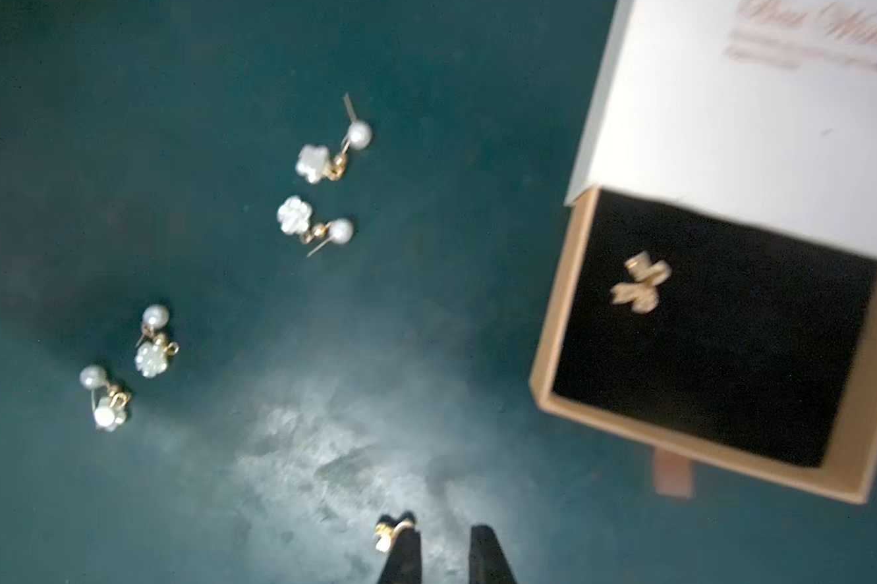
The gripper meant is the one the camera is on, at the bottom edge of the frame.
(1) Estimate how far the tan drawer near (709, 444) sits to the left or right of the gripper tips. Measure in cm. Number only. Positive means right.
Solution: 8.5
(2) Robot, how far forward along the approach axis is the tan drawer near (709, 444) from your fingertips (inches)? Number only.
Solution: 1.6
